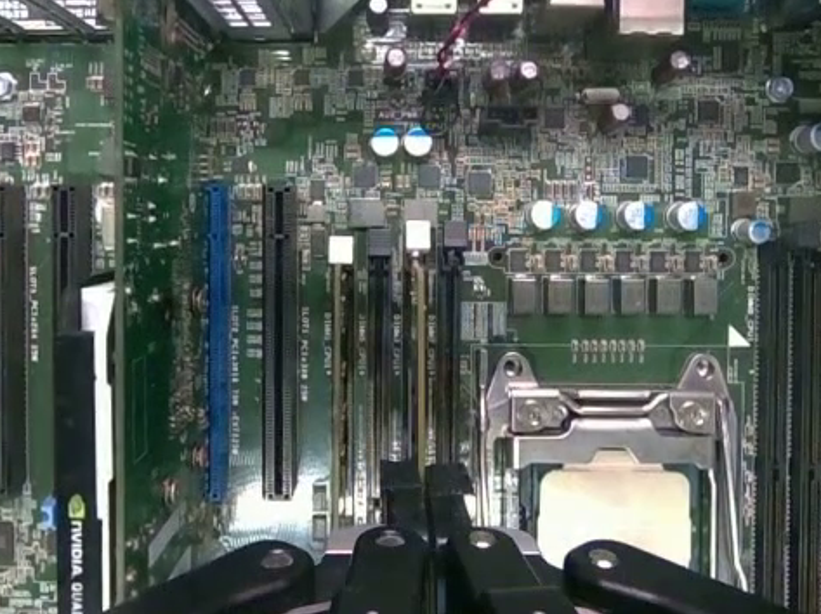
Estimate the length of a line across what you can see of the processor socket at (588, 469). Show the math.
Real size: about 7.4 cm
Edge pixels: (481, 468), (738, 471)
Size in the image = sqrt((738 - 481)^2 + (471 - 468)^2) = 257 px
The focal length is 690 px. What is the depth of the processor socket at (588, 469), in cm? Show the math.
Distance = focal length * real size / size in the image = 690 * 7.4 / 257 = 19.9 cm
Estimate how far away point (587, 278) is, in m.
0.200
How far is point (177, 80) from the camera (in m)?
0.161
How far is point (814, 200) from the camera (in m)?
0.197
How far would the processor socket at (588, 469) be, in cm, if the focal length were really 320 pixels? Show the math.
Distance = focal length * real size / size in the image = 320 * 7.4 / 257 = 9.2 cm
